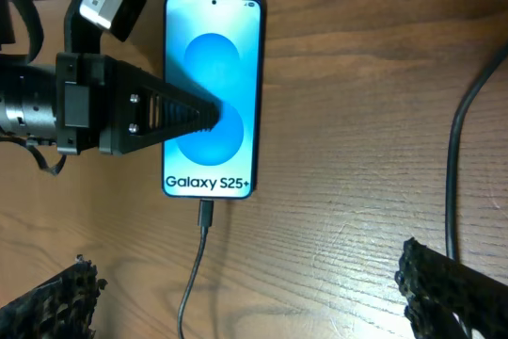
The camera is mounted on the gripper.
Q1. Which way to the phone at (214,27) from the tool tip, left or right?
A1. Left, judging by the image.

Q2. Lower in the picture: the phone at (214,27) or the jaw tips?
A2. In the picture, the jaw tips appear lower than the phone at (214,27).

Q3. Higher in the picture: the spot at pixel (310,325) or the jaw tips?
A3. In the picture, the jaw tips appear higher than the spot at pixel (310,325).

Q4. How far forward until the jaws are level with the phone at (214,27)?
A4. Estimated 0.199 m.

